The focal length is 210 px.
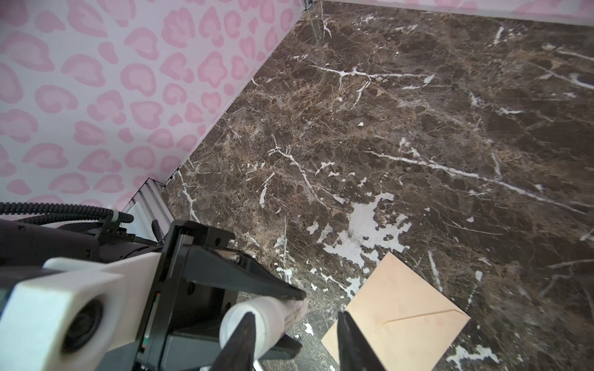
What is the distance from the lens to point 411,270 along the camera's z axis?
294 mm

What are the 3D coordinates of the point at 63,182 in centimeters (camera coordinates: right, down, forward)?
(-55.2, -0.8, 49.5)

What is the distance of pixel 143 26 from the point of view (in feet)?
1.513

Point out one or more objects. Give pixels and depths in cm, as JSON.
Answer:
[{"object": "peach-tan envelope", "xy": [401, 308], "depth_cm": 28.2}, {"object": "white glue stick", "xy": [267, 316], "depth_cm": 10.9}]

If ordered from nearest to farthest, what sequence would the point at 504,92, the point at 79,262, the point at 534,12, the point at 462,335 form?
1. the point at 79,262
2. the point at 462,335
3. the point at 504,92
4. the point at 534,12

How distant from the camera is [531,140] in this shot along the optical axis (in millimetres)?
296

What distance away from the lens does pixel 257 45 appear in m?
0.653

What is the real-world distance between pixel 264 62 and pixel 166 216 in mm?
481

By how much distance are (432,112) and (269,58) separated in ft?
1.502

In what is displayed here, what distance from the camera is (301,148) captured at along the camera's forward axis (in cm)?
44.7

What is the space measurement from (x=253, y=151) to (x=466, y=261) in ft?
1.416

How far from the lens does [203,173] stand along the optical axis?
53.7 centimetres

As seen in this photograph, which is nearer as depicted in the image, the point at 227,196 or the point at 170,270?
the point at 170,270

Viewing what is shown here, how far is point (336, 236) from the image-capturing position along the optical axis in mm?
353

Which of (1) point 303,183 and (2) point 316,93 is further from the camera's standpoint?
(2) point 316,93

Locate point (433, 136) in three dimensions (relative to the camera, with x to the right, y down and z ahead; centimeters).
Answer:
(23.2, -7.8, 35.0)

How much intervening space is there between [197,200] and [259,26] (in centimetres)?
51.8

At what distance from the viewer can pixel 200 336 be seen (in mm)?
126
